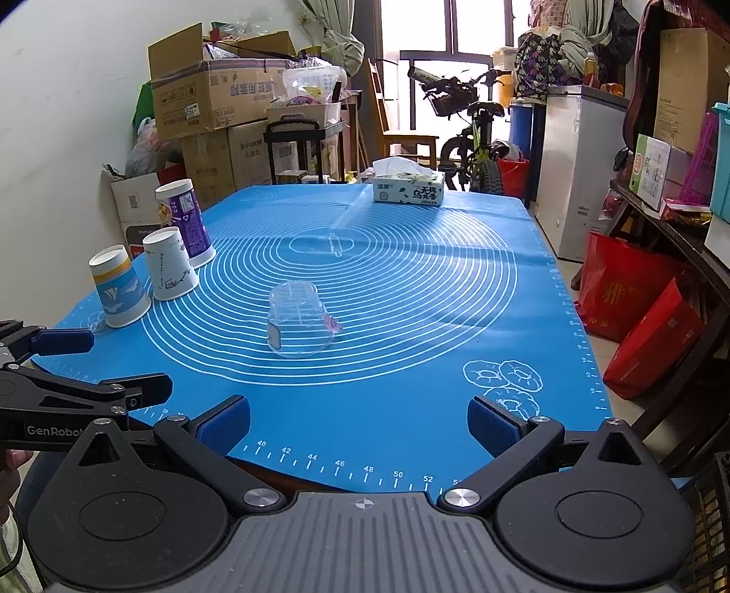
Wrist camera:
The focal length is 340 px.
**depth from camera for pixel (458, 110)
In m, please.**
1.348 meters

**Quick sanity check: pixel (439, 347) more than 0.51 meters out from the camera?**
nope

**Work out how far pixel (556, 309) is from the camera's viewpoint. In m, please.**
0.338 meters

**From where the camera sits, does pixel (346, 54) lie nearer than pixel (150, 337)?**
nope

